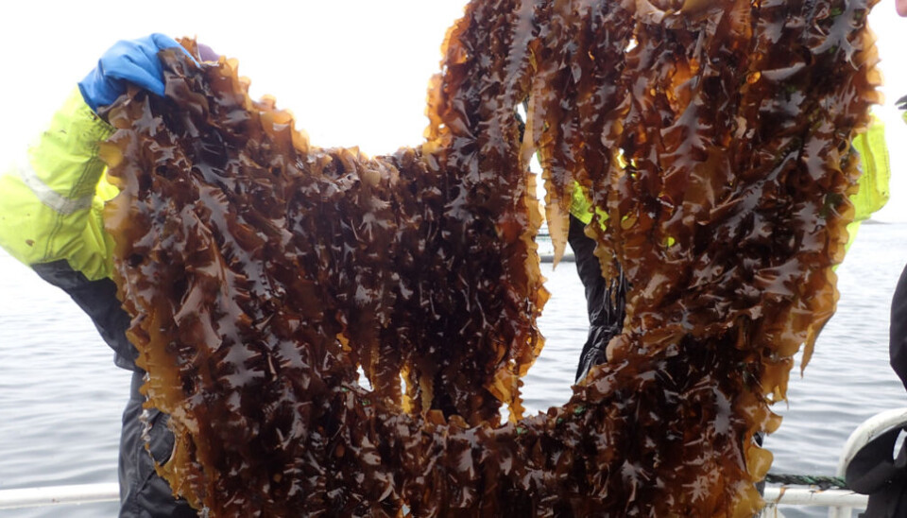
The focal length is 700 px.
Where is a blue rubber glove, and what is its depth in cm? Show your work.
Location: (127, 70)
Edges: (82, 96), (175, 41)
Size in the image = √((175 − 82)² + (96 − 41)²) = 108 px
True size ≈ 18.0 cm
Distance = focal length × true size / size in the image = 700 × 18.0 / 108 = 116.7 cm
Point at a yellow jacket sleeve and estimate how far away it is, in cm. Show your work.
Location: (870, 176)
Edges: (848, 249), (879, 119)
Size in the image = √((879 − 848)² + (249 − 119)²) = 134 px
True size ≈ 29.3 cm
Distance = focal length × true size / size in the image = 700 × 29.3 / 134 = 153.1 cm
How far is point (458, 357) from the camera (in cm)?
140.9
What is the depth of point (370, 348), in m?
1.314
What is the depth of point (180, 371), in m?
1.148
